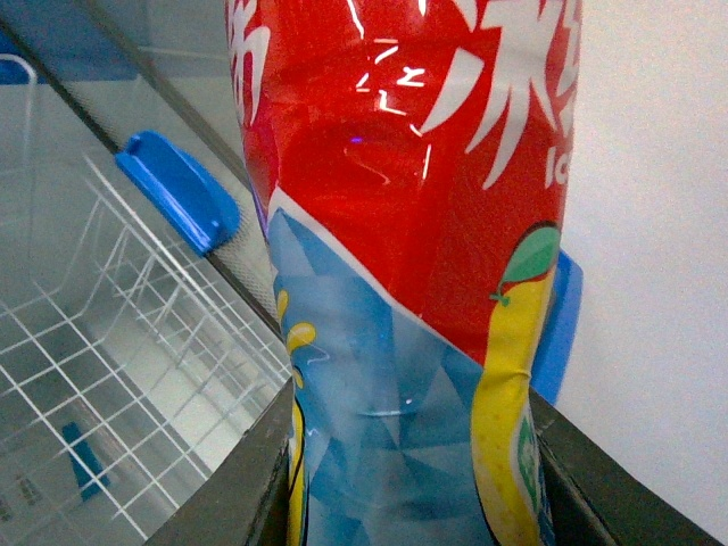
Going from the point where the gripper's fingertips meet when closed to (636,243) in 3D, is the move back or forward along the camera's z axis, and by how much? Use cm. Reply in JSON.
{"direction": "forward", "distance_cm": 40.0}

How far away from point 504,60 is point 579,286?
498 millimetres

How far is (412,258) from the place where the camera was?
0.192 feet

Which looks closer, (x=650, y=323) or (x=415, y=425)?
(x=415, y=425)

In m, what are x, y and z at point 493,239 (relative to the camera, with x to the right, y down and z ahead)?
(0.017, -0.005, 0.061)

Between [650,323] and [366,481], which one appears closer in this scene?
[366,481]

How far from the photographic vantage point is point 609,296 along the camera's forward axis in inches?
21.00

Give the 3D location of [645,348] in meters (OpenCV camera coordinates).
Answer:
(0.336, 0.084, 0.537)

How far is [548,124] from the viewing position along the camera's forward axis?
0.205ft

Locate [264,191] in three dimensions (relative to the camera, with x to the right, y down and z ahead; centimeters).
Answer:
(-1.5, -1.3, 6.8)

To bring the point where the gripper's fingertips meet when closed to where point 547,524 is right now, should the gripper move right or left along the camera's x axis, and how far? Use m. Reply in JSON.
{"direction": "right", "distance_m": 0.022}

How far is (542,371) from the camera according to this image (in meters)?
0.36

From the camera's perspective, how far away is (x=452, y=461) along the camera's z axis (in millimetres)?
62

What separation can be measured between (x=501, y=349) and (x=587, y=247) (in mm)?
522

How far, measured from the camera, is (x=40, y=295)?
0.50 meters

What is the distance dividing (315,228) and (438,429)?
0.105ft

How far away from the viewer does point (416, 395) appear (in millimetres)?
61

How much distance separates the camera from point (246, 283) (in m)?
0.27

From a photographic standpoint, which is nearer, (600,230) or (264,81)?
(264,81)

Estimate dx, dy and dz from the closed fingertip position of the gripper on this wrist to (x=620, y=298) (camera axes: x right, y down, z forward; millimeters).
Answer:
(293, 1, 428)

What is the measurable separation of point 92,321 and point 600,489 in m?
0.59

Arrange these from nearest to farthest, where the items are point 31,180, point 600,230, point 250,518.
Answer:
point 250,518 < point 31,180 < point 600,230

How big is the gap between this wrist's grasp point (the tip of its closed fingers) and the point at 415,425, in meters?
0.04

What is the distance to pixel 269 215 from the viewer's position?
67 millimetres

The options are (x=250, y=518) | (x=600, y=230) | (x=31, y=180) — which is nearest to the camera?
(x=250, y=518)

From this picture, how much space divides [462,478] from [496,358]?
1.7 cm
